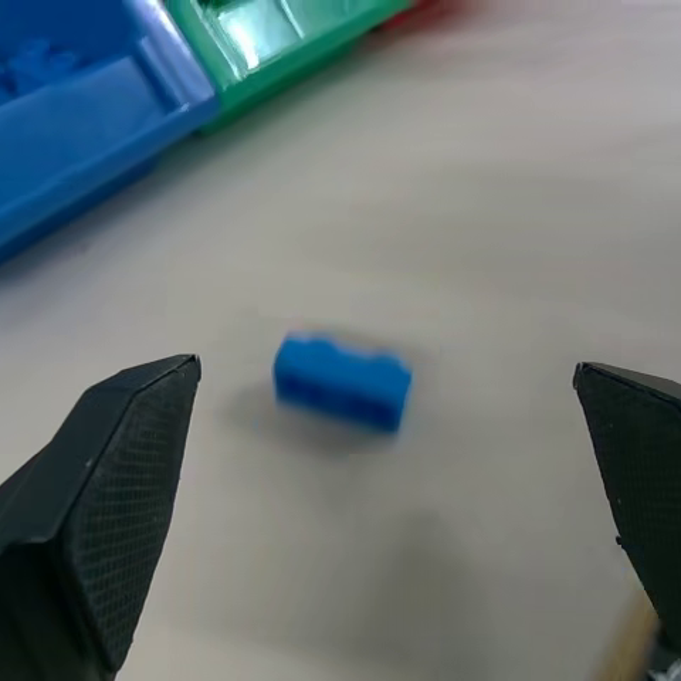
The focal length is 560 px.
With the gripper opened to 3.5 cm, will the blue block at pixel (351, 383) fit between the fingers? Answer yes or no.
Yes
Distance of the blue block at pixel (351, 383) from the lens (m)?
The blue block at pixel (351, 383) sits about 0.135 m away.
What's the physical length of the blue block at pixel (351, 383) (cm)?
About 3.3 cm.
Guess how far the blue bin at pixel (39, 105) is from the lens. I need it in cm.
The blue bin at pixel (39, 105) sits about 15.6 cm away.
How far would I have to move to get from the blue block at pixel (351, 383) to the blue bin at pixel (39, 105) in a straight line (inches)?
4.7 in
